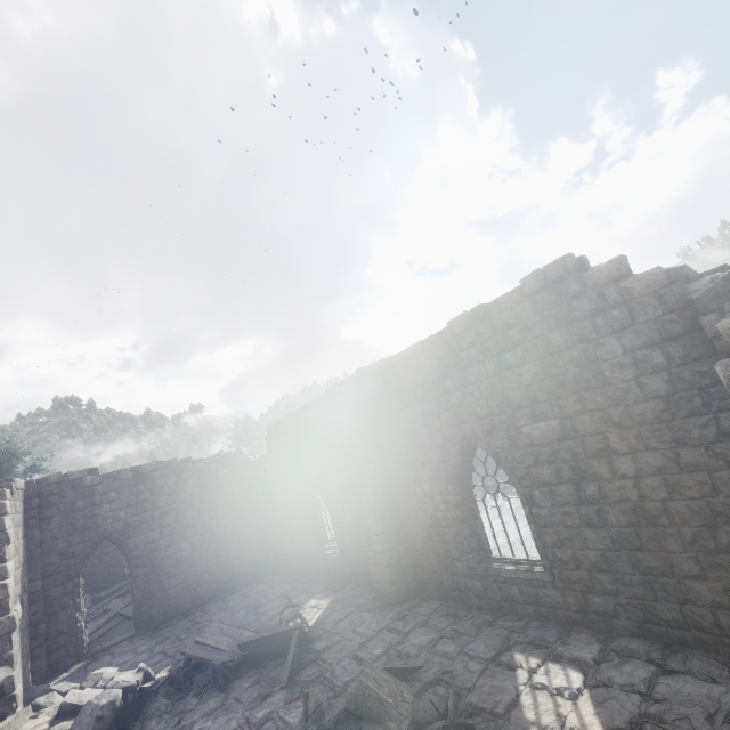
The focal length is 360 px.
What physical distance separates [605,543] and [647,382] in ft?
10.2

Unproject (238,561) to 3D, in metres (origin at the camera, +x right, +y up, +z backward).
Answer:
(-6.05, -9.44, -17.52)

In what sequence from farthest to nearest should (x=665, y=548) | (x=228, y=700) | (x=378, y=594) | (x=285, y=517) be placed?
1. (x=285, y=517)
2. (x=378, y=594)
3. (x=228, y=700)
4. (x=665, y=548)

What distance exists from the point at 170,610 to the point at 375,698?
511 inches

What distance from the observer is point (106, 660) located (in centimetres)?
1288

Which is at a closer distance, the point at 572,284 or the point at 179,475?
the point at 572,284

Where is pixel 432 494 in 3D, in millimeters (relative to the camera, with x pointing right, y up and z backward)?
(1870, -3566, -10055)

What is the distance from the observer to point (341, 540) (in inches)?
541

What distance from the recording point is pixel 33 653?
12.5m

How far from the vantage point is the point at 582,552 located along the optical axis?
716 centimetres

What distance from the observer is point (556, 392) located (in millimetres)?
7344

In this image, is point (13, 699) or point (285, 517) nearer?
point (13, 699)

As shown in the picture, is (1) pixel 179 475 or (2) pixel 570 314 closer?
(2) pixel 570 314

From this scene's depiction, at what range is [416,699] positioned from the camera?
262 inches

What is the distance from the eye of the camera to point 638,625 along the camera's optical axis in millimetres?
6566

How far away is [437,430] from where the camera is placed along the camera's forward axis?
976 cm

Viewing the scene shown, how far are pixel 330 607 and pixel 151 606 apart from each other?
339 inches

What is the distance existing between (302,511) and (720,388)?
566 inches

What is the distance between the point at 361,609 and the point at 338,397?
6406 millimetres

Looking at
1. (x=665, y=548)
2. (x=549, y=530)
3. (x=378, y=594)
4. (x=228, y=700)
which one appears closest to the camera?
(x=665, y=548)

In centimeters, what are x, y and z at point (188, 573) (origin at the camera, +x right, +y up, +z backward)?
(-783, -925, -1622)

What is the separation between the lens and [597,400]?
680 centimetres

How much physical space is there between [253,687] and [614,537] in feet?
28.4
